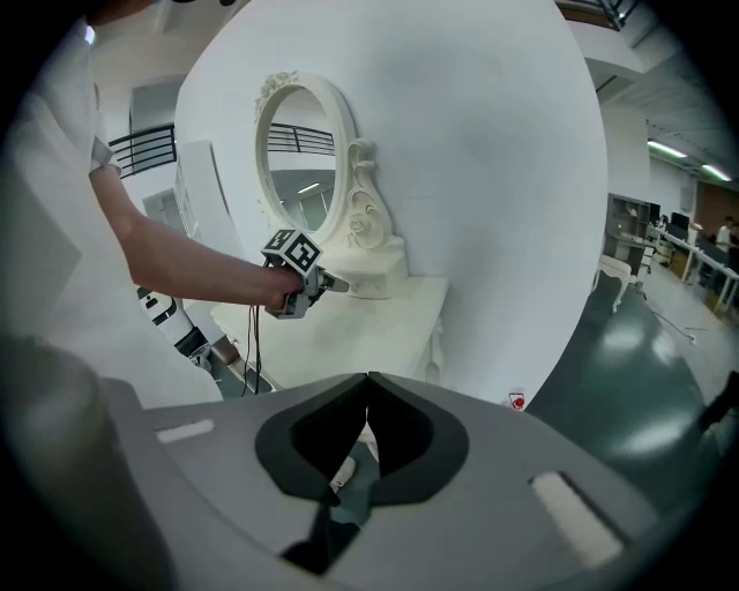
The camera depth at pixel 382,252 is 53.1 cm.
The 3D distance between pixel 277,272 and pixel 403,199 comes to 38.8 cm.
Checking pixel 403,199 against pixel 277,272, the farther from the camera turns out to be pixel 403,199.
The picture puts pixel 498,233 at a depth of 37.6 cm.
